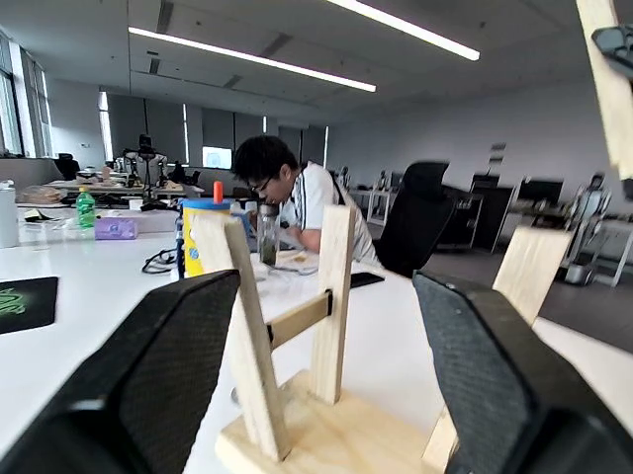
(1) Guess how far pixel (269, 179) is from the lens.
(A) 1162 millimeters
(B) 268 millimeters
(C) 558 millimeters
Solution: A
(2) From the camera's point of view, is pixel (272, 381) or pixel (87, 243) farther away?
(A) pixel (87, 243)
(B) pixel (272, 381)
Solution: A
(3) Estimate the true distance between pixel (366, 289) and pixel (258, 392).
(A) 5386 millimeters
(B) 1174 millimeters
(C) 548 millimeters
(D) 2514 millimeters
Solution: C
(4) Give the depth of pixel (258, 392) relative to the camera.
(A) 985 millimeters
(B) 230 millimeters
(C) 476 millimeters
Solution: B
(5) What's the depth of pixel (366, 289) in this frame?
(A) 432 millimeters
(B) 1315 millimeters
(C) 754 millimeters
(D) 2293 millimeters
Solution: C
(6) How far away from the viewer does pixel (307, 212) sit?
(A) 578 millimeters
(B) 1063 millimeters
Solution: B
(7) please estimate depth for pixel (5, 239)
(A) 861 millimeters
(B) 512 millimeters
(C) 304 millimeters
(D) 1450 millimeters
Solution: A
